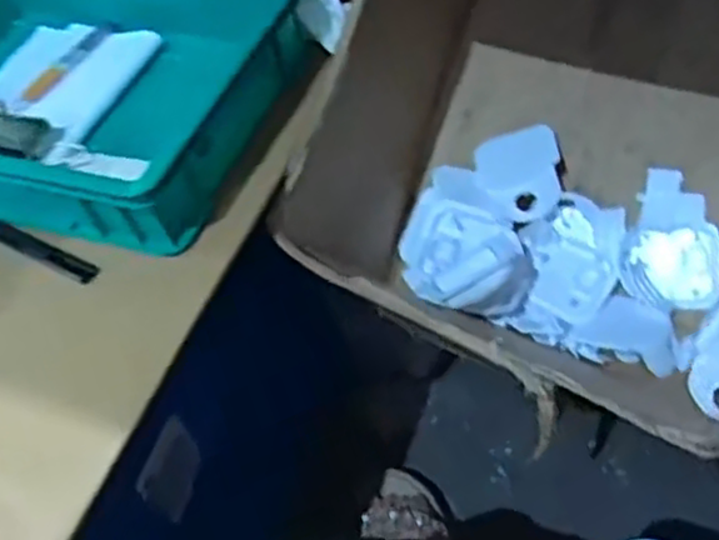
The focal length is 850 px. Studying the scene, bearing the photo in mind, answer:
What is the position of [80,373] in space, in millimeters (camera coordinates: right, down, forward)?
(-190, 71, 619)

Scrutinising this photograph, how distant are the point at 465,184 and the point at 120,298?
37.3cm

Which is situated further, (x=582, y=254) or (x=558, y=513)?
(x=558, y=513)

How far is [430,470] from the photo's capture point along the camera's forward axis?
1.132m

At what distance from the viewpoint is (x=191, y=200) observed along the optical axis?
2.166 feet

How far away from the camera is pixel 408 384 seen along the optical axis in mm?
1081

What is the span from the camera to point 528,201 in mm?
864

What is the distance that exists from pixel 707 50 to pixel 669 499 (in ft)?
1.716

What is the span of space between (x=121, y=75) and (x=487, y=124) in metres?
0.384

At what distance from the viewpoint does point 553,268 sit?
2.831 ft

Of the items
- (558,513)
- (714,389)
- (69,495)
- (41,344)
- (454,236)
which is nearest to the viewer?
(69,495)

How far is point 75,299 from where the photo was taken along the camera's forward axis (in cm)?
65.6

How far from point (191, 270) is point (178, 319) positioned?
0.043 metres

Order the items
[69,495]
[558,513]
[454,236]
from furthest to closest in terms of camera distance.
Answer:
[558,513], [454,236], [69,495]

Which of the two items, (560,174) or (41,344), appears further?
(560,174)

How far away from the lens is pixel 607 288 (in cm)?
83.5

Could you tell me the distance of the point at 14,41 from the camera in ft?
2.828

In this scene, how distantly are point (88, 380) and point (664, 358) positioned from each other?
524mm

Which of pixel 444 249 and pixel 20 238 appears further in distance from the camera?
pixel 444 249

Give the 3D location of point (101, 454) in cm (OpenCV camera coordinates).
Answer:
(-16.3, 11.8, 57.6)

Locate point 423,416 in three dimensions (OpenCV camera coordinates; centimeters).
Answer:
(8.8, 19.5, 112.8)

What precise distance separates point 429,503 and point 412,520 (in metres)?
0.047

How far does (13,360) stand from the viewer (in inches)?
24.96
